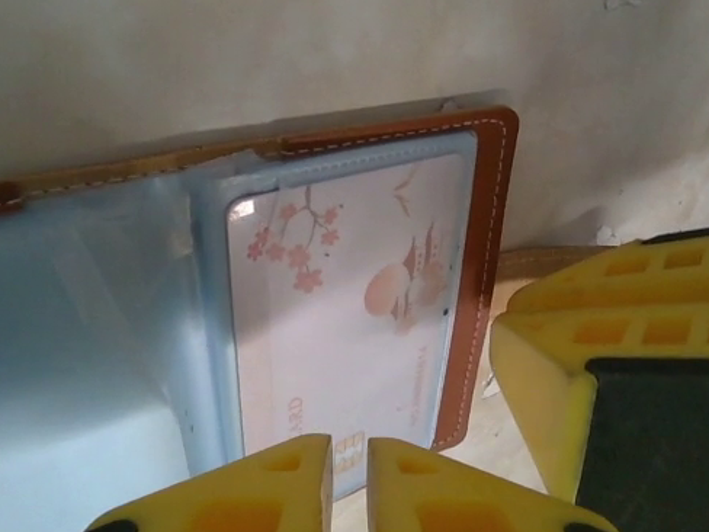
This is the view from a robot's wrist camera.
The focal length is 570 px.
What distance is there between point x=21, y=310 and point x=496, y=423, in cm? 15.7 cm
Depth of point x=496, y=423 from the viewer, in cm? 19.8 cm
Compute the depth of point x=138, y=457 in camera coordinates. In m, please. 0.109 m
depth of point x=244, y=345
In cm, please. 11.0 cm
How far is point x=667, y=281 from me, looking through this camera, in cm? 12.2 cm
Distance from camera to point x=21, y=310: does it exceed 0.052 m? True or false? true
